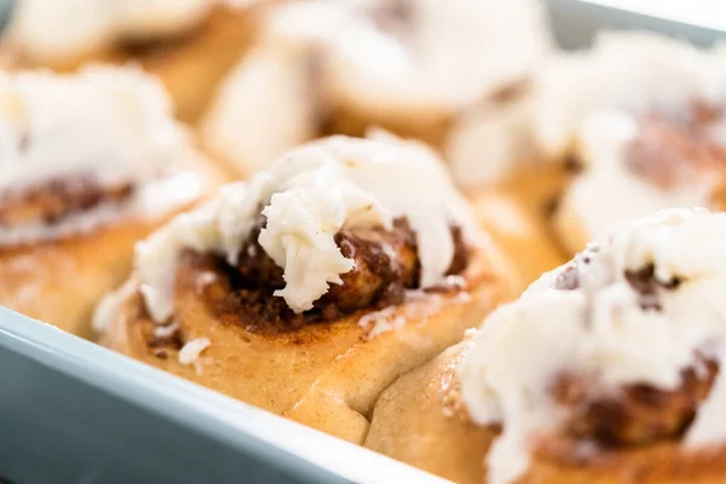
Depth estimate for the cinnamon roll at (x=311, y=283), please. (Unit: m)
0.251 m.
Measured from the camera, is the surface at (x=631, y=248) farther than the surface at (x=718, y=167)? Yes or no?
no
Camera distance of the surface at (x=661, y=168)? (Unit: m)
Roughly 0.335 m from the viewpoint.
